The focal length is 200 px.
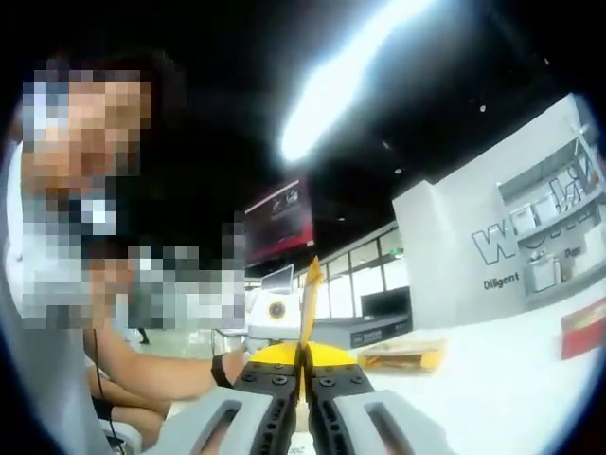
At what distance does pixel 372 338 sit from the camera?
2171 mm

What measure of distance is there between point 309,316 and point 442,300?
9.279 ft

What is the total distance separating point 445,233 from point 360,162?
5.029ft

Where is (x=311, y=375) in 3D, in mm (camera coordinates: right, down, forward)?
(3, 55, 71)

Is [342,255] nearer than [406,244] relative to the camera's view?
No

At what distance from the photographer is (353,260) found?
14.957 ft

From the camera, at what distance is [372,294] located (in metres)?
3.678

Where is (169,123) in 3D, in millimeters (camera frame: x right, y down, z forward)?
(-1450, -1325, 1464)

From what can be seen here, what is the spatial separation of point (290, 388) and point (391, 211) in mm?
3791

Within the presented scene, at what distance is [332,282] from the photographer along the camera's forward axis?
5.017m

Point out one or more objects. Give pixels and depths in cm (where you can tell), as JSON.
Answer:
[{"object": "pouch", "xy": [309, 303]}, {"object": "red box", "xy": [582, 327]}, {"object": "flat yellow packet", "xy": [402, 355], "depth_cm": 41.1}]

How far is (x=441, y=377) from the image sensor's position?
28.0 centimetres

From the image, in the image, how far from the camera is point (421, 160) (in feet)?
7.712

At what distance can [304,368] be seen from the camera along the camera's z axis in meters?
0.096

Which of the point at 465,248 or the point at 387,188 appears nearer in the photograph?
the point at 465,248

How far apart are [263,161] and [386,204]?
2213 millimetres

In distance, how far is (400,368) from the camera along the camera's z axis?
0.405 metres

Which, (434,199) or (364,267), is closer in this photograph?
(434,199)
